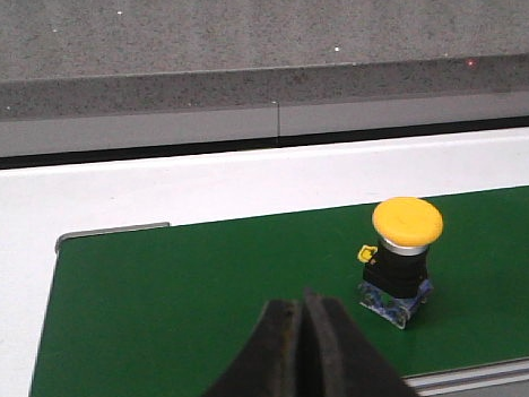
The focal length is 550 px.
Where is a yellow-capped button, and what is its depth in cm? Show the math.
Location: (407, 221)
Endpoints: (373, 221), (442, 221)
Span in the image = 442 - 373 = 69 px
True span ~ 3.7 cm
Depth = focal length * true span / span in the image = 550 * 3.7 / 69 = 29.5 cm
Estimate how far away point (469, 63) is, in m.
0.561
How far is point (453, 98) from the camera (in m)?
0.604
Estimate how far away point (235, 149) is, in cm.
61.1
